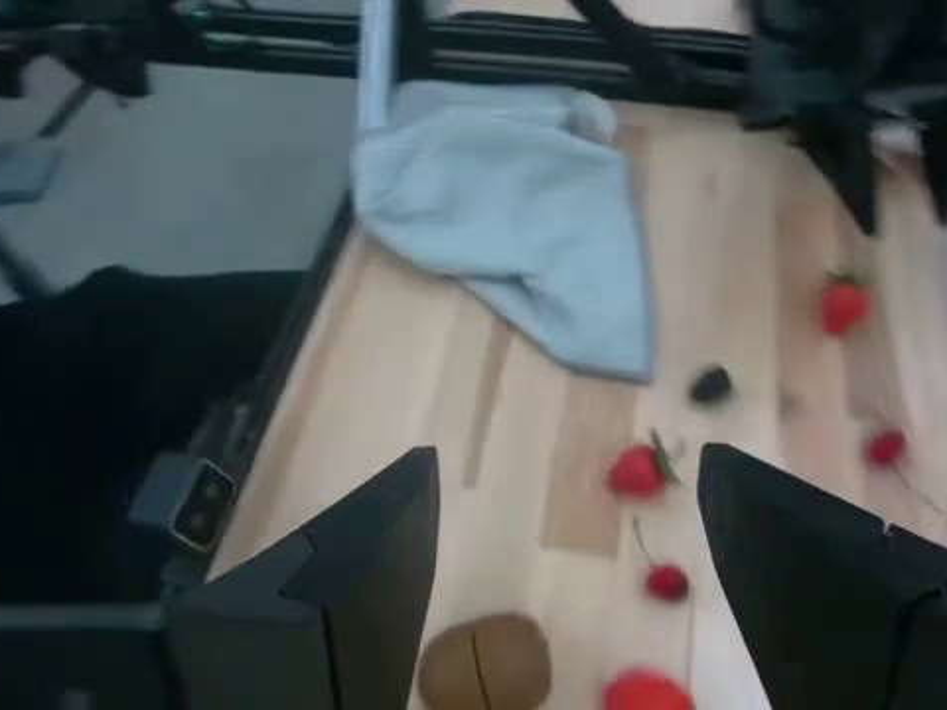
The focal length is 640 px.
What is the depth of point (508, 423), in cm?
41.0
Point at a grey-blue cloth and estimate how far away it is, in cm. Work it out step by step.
Position in the image: (492, 174)
Edges: (365, 223), (642, 235)
Apparent size = sqrt((642 - 365)^2 + (235 - 223)^2) = 277 px
Real size: about 20.6 cm
Depth = focal length * real size / apparent size = 640 * 20.6 / 277 = 47.6 cm
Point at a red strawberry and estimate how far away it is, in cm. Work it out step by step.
Position in the image: (847, 302)
Edges: (845, 273), (845, 332)
Apparent size = 332 - 273 = 59 px
Real size: about 4.0 cm
Depth = focal length * real size / apparent size = 640 * 4.0 / 59 = 43.4 cm
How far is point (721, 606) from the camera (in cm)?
34.7
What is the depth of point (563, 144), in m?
0.503
